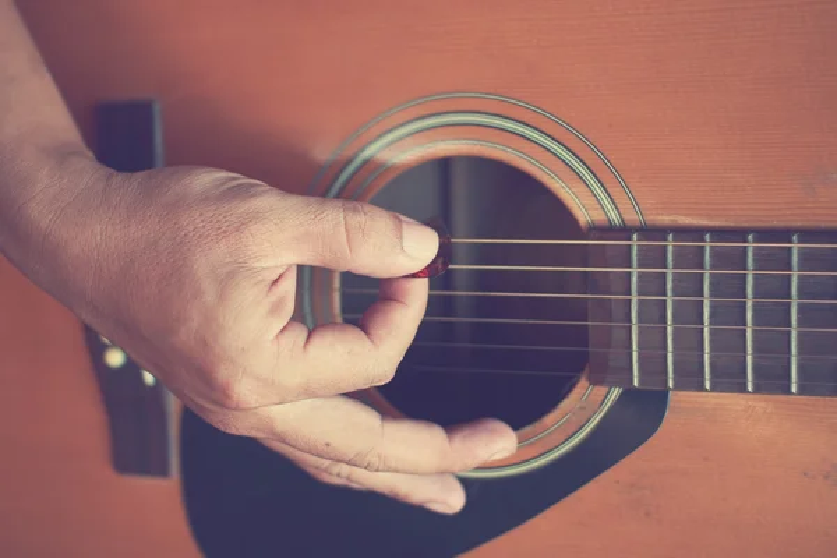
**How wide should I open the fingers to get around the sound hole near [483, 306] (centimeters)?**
~9.9cm.

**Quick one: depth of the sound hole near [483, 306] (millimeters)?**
~353mm.

